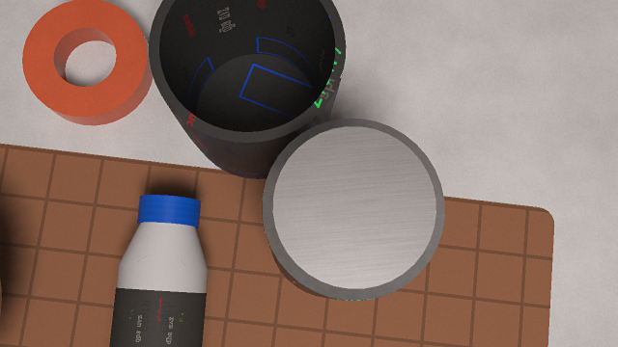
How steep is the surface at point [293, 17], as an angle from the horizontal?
about 89°
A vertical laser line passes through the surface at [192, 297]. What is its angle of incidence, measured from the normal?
about 52°
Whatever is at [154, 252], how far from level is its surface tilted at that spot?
about 22°
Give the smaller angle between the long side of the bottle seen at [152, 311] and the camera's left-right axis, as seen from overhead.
about 86°
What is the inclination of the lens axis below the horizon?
about 80°
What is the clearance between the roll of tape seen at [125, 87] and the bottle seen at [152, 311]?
about 5 centimetres
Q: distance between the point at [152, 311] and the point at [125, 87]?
about 12 centimetres
